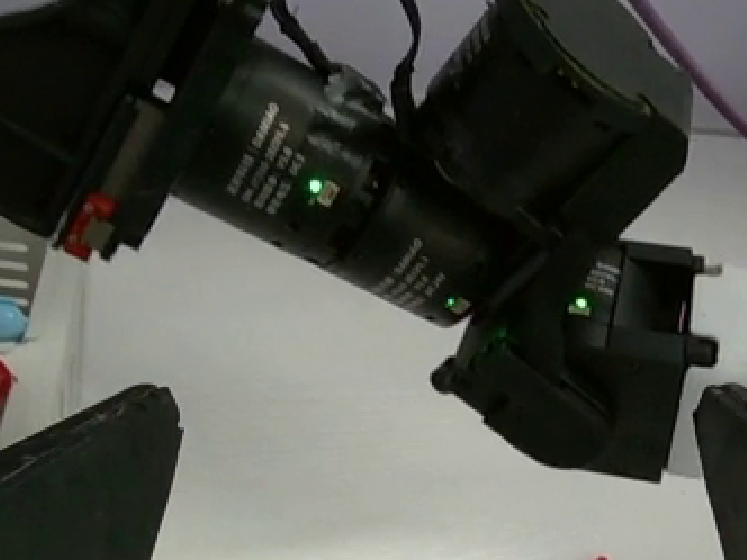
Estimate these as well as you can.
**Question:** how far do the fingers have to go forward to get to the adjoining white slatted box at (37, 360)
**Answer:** Approximately 125 millimeters

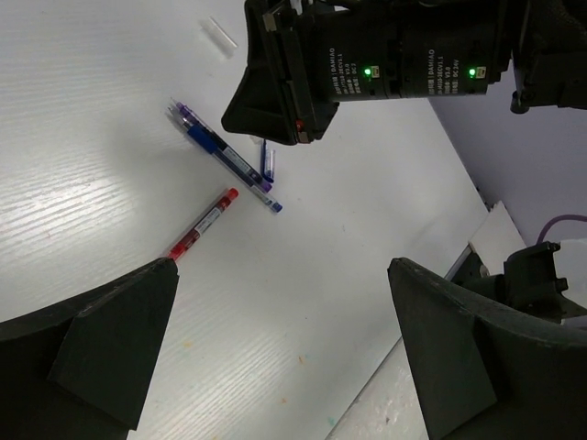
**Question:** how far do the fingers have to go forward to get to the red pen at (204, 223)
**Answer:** Approximately 108 millimeters

